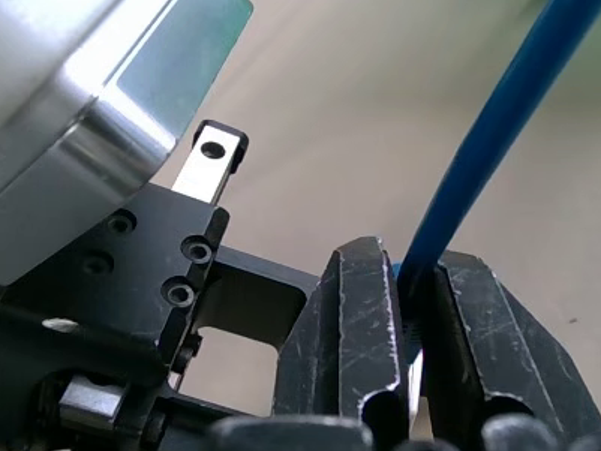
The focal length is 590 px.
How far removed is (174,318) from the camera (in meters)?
0.099

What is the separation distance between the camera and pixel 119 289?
0.100m

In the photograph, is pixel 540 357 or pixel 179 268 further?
pixel 179 268

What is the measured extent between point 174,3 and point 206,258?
4.5 cm

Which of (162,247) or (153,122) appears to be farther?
(162,247)

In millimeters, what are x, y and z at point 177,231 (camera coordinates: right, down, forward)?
(-21, 1, 106)

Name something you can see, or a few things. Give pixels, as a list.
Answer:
- blue cable (531, 86)

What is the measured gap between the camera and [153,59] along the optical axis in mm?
72

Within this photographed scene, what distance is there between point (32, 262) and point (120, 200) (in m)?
0.018

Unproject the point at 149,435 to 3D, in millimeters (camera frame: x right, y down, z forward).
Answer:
(-26, 36, 102)

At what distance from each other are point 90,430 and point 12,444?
0.047 ft

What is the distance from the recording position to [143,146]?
0.231 ft

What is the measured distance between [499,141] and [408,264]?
24 mm

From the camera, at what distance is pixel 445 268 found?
8.2cm

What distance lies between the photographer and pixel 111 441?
104mm

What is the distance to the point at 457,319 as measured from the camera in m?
0.072

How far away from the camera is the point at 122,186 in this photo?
0.072m
